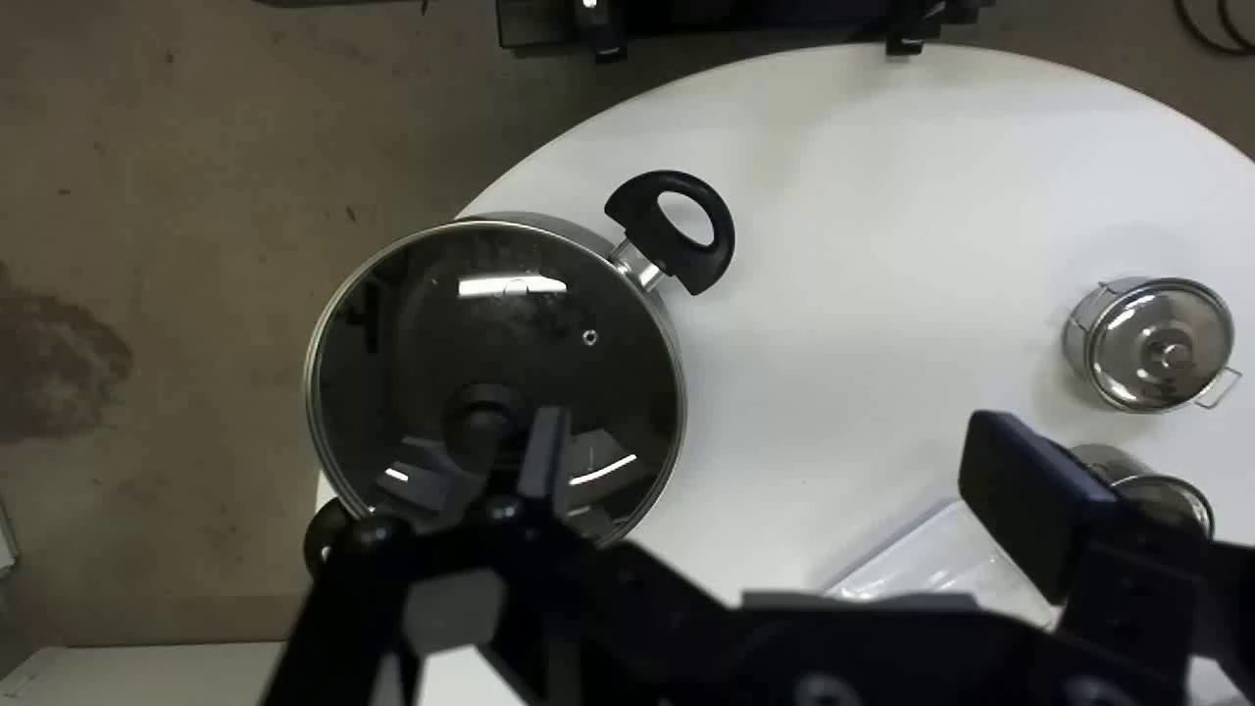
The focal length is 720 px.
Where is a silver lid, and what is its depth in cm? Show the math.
Position in the image: (1161, 336)
Opposite edges: (1116, 300), (1205, 389)
Span in the image = sqrt((1205 - 1116)^2 + (389 - 300)^2) = 126 px
Actual span ≈ 9.3 cm
Depth = focal length * actual span / span in the image = 720 * 9.3 / 126 = 53.1 cm
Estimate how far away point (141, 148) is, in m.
1.254
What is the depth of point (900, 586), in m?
0.624
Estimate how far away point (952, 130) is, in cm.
51.1
